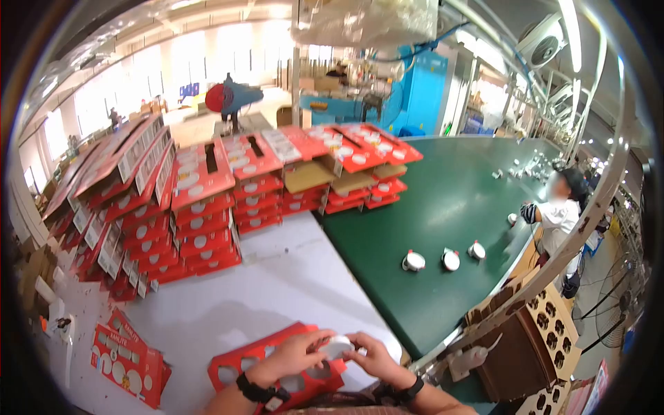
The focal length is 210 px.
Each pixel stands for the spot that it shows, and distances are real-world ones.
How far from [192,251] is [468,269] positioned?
3.418ft

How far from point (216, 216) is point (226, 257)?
15.7cm

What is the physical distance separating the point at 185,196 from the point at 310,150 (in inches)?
18.25

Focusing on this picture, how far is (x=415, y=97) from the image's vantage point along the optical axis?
9.871ft

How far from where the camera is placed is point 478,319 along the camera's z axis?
49.2cm

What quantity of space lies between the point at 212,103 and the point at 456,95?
439.3cm

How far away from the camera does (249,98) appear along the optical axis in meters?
1.321

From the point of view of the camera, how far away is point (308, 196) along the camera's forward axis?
0.900 m

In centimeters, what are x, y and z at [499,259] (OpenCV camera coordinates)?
(80.9, 22.4, 78.3)

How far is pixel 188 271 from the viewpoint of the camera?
59.3 cm

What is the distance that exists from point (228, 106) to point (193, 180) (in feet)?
3.697

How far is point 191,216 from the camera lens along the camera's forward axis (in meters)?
0.513

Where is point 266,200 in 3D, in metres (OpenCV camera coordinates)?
(-0.249, -0.051, 0.768)

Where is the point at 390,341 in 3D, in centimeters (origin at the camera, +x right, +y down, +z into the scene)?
(16.8, 37.8, 53.1)

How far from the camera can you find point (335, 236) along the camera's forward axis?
2.819 ft

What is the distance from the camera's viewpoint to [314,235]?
85.0cm

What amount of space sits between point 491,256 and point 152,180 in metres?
1.290

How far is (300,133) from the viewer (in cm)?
88.1
